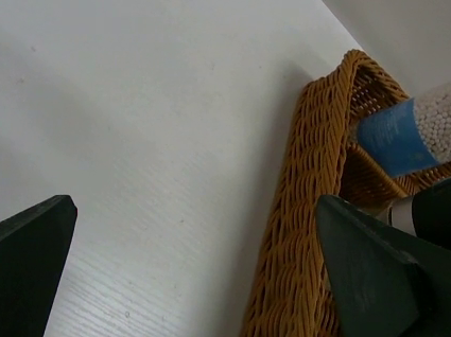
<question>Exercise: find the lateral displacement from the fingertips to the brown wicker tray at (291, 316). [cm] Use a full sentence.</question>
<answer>The left/right displacement of the brown wicker tray relative to the tool tip is 5.5 cm to the right.</answer>
